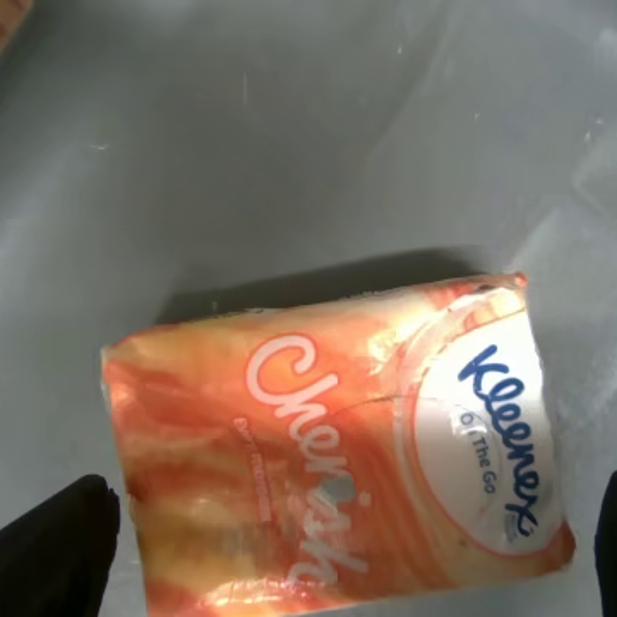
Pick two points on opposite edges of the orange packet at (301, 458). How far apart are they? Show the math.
True span ≈ 6.8 cm
Edges: (128, 486), (547, 420)
Span in the image = √((547 - 128)² + (486 - 420)²) = 424 px
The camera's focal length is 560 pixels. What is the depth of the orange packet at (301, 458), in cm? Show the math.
Distance = focal length · true span / span in the image = 560 · 6.8 / 424 = 9.0 cm
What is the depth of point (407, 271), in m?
0.12
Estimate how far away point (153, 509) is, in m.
0.09
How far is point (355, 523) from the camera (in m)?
0.09
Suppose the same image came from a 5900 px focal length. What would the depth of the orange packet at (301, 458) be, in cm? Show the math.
Distance = focal length · true span / span in the image = 5900 · 6.8 / 424 = 94.6 cm
